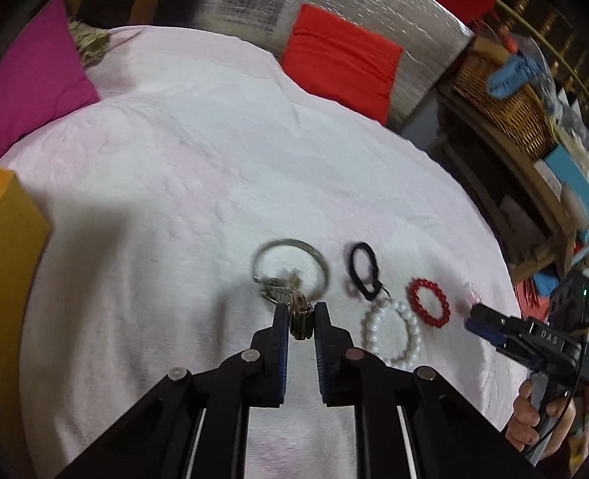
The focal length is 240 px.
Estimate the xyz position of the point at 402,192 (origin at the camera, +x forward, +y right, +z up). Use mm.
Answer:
(342, 172, 77)

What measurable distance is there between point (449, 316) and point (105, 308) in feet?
1.071

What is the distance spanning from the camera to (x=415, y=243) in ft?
0.884

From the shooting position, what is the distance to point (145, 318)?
4.68 inches

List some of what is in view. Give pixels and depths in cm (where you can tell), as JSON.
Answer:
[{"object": "white bead bracelet", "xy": [392, 335]}, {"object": "metal watch", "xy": [300, 320], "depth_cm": 10.9}, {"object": "pale pink towel", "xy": [190, 185], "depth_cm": 19.2}, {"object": "red cushion", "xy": [340, 70], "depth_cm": 58.8}, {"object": "black hair tie", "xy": [363, 269]}, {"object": "silver bangle", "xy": [291, 266]}]

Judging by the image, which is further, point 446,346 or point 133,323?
point 446,346

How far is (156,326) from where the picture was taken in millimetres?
119

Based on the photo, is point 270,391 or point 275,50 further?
point 275,50

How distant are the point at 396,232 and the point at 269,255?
16.4 centimetres

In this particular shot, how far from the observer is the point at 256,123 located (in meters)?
0.299

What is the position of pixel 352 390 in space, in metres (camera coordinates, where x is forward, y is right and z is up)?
(0.062, 0.018, -0.048)

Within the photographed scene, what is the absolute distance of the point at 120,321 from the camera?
0.360 ft

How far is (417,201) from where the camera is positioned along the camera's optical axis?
0.350 metres

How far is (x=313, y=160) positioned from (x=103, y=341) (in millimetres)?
284

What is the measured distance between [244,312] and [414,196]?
0.333m

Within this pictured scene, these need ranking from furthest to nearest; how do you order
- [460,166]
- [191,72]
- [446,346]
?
[460,166], [191,72], [446,346]

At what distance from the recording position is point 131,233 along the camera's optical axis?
14.5 cm

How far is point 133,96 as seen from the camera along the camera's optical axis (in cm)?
26.1
